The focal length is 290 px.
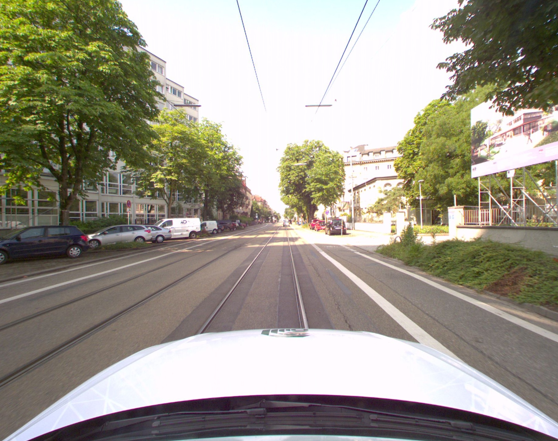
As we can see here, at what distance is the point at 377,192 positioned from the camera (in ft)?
136

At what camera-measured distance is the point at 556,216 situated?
9.67m

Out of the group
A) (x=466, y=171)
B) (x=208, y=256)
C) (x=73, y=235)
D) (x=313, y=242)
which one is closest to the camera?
(x=208, y=256)

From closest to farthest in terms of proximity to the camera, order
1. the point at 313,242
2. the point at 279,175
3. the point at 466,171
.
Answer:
the point at 466,171 < the point at 313,242 < the point at 279,175

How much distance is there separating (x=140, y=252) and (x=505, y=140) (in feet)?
59.9

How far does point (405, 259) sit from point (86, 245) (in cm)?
1425

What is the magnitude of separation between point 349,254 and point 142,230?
14894 mm

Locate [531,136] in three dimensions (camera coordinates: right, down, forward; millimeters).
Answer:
(9902, -3266, 11195)

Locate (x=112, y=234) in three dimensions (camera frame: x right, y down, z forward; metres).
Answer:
(-10.86, 0.90, 18.76)

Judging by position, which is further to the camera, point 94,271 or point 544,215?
point 544,215

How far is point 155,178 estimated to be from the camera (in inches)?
1064

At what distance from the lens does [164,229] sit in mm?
23395

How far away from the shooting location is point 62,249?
1318cm

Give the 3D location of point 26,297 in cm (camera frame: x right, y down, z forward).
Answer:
(-534, 161, 611)

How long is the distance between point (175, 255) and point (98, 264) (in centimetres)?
300

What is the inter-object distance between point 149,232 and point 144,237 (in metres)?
0.54

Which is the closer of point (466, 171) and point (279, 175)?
point (466, 171)

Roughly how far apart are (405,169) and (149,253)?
106 feet

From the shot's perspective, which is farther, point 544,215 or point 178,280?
point 544,215

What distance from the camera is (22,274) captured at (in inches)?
354

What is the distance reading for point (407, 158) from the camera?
126 feet

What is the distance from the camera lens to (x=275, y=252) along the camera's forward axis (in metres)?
13.4

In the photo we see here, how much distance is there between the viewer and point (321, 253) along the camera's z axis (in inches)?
515
